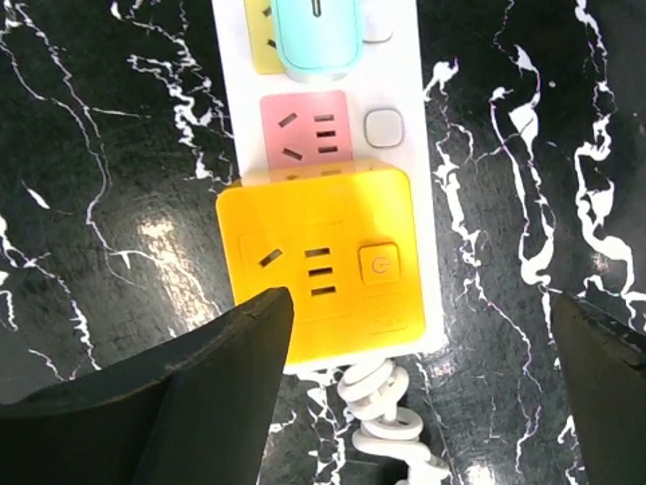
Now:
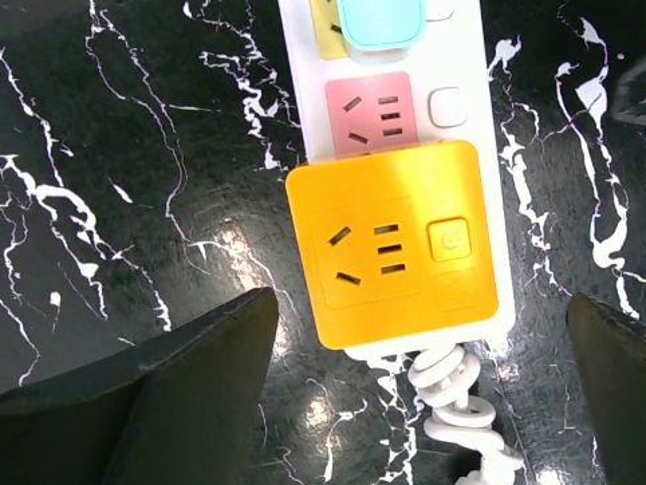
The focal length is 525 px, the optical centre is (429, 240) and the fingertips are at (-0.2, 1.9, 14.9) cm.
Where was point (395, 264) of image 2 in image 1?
[325, 287]
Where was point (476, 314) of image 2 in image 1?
[404, 336]
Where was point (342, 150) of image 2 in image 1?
[276, 165]
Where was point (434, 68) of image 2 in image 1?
[372, 89]
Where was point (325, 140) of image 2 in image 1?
[258, 154]
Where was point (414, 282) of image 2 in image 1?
[345, 303]
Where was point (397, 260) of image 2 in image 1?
[328, 283]
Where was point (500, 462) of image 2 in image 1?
[427, 473]
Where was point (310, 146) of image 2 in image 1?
[243, 160]
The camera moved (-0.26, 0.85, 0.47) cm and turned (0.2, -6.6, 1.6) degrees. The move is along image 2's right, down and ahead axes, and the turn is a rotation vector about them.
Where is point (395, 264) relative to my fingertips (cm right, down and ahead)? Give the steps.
Same point in image 1: (325, 287)
Lens distortion: small
With the camera's turn undone = (325, 287) rotated by (-0.2, 6.6, -1.6) degrees = (388, 290)
Disparity in y = 290 - 264 = 26 px
Pixels from centre = 290 - 240 = 50 px
Depth = (focal length × move down - pixels from centre × move ahead) / disparity = (525 × 0.85 - 50 × 0.47) / 26 = (446.25 - 23.5) / 26 = 422.75 / 26 = 16.3 cm
Right of the camera = (x - centre x) × depth / focal length = (395 - 429) × 16.3 / 525 = -1.1 cm
Down from the camera = (y - centre y) × depth / focal length = (264 - 240) × 16.3 / 525 = 0.7 cm
Offset = (right, down, depth) - fingertips = (-1.1, 0.7, 16.3) - (-0.2, 1.9, 14.9) = (-0.9, -1.2, 1.4) cm
Is that point where the fingertips would close? no
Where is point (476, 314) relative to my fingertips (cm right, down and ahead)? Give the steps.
Same point in image 1: (404, 336)
Lens distortion: small
With the camera's turn undone = (404, 336) rotated by (-0.2, 6.6, -1.6) degrees = (467, 338)
Disparity in y = 338 - 314 = 24 px
Pixels from centre = 338 - 240 = 98 px
Depth = (focal length × move down - pixels from centre × move ahead) / disparity = (525 × 0.85 - 98 × 0.47) / 24 = (446.25 - 46.06) / 24 = 400.19 / 24 = 16.7 cm
Right of the camera = (x - centre x) × depth / focal length = (476 - 429) × 16.7 / 525 = 1.5 cm
Down from the camera = (y - centre y) × depth / focal length = (314 - 240) × 16.7 / 525 = 2.4 cm
Offset = (right, down, depth) - fingertips = (1.5, 2.4, 16.7) - (-0.2, 1.9, 14.9) = (1.7, 0.5, 1.8) cm
Is that point where the fingertips would close? maybe
